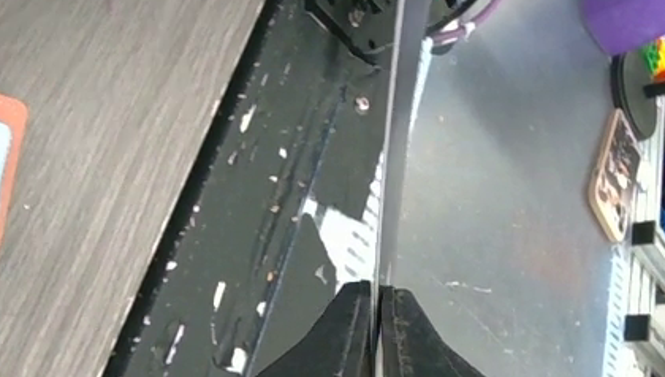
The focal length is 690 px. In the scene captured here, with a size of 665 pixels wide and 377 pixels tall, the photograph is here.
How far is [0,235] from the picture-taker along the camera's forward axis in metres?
0.266

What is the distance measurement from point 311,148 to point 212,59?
76 mm

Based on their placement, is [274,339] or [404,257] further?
[404,257]

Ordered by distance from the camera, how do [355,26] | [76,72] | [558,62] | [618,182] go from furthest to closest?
[618,182], [558,62], [355,26], [76,72]

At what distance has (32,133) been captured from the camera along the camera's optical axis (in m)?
0.285

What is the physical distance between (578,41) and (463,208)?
0.320 metres

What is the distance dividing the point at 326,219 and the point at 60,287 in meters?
0.158

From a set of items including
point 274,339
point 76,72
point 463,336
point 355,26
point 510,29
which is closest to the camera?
point 76,72

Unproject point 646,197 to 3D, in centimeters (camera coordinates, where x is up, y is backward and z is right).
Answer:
(-1.0, -78.1, 37.2)

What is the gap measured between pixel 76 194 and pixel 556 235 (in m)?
0.450

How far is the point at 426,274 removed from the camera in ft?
1.510

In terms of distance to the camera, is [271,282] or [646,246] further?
[646,246]

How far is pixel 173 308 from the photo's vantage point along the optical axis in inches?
12.50

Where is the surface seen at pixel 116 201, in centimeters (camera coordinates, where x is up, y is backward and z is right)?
(-0.6, -30.7, -9.4)

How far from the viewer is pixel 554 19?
0.681 meters

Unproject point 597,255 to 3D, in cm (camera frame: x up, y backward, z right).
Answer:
(-6.8, -67.7, 27.1)

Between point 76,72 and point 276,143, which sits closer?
point 76,72

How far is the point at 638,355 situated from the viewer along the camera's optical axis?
711 mm

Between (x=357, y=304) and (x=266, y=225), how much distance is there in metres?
0.246

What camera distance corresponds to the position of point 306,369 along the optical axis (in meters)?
0.092

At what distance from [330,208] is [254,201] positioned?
0.055 metres

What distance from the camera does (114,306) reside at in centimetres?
29.9

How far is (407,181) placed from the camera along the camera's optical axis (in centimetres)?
46.2
